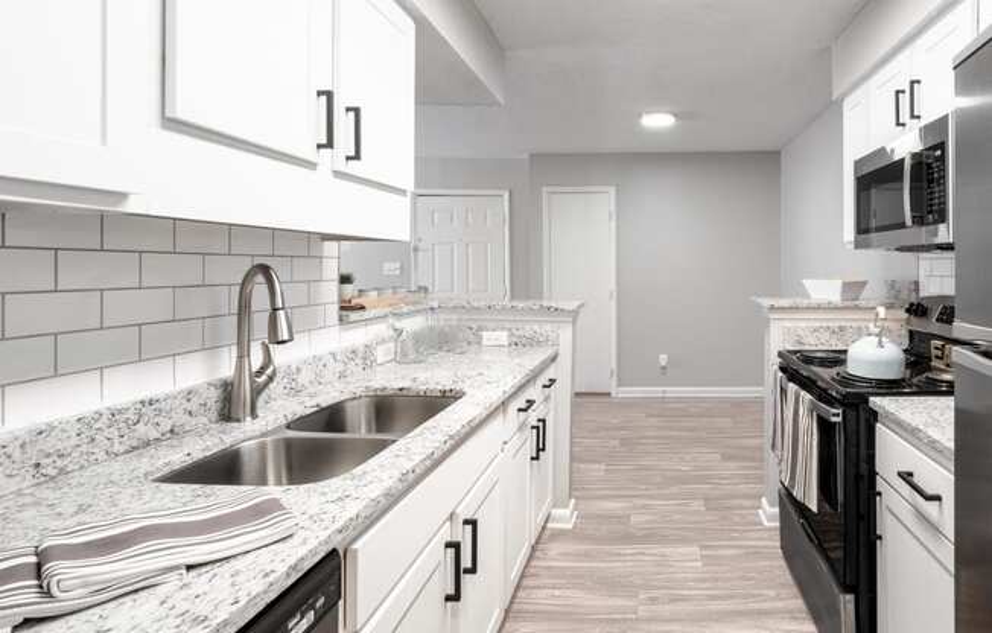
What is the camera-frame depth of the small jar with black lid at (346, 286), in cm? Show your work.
Edge pixels: (346, 272), (346, 303)
Real size across the view ≈ 10.9 cm
Apparent size = 303 − 272 = 31 px
Focal length ≈ 750 px
Distance from the camera = focal length × real size / apparent size = 750 × 10.9 / 31 = 263.7 cm
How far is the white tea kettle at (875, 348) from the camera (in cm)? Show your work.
Edge pixels: (877, 306), (877, 380)
Real size across the view ≈ 22.6 cm
Apparent size = 380 − 306 = 74 px
Distance from the camera = focal length × real size / apparent size = 750 × 22.6 / 74 = 229.1 cm
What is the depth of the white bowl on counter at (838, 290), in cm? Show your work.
Edge pixels: (802, 284), (867, 285)
Real size across the view ≈ 31.1 cm
Apparent size = √((867 − 802)² + (285 − 284)²) = 65 px
Distance from the camera = focal length × real size / apparent size = 750 × 31.1 / 65 = 358.8 cm
